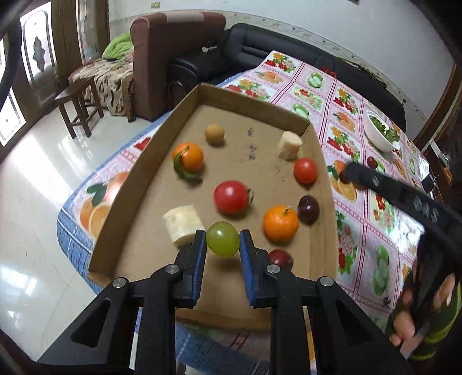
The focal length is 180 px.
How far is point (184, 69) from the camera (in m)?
1.05
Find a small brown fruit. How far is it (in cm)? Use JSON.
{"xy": [214, 133], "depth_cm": 21.9}
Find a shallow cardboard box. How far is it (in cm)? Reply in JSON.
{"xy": [115, 202], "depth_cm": 13.0}
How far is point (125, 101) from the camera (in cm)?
122.4
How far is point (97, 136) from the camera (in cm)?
126.4
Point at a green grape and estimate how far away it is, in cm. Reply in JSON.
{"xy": [222, 238], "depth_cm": 11.5}
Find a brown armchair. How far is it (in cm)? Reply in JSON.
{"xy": [173, 58], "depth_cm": 105.5}
